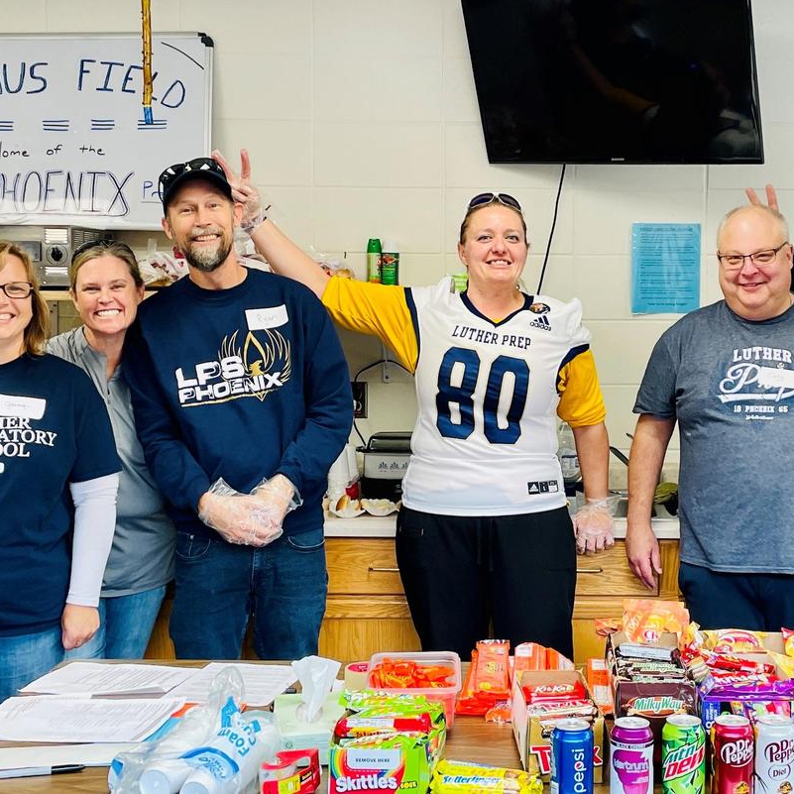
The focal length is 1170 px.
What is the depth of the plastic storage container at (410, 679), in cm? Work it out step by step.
Edge pixels: (366, 681), (463, 681)
Actual size ≈ 16.2 cm
Size in pixels = 463 − 366 = 97 px
Distance from the camera = focal length × actual size / size in pixels = 1170 × 16.2 / 97 = 195.4 cm
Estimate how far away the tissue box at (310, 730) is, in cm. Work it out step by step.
Edge pixels: (272, 712), (344, 712)
Actual size ≈ 10.1 cm
Size in pixels = 344 − 272 = 72 px
Distance from the camera = focal length × actual size / size in pixels = 1170 × 10.1 / 72 = 164.1 cm
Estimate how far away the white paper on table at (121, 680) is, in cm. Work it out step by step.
Edge pixels: (20, 691), (199, 669)
Actual size ≈ 31.6 cm
Size in pixels = √((199 − 20)² + (691 − 669)²) = 180 px
Distance from the camera = focal length × actual size / size in pixels = 1170 × 31.6 / 180 = 205.4 cm
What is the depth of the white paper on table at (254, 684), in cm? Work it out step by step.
Edge pixels: (182, 683), (290, 687)
Actual size ≈ 18.7 cm
Size in pixels = √((290 − 182)² + (687 − 683)²) = 108 px
Distance from the camera = focal length × actual size / size in pixels = 1170 × 18.7 / 108 = 202.6 cm
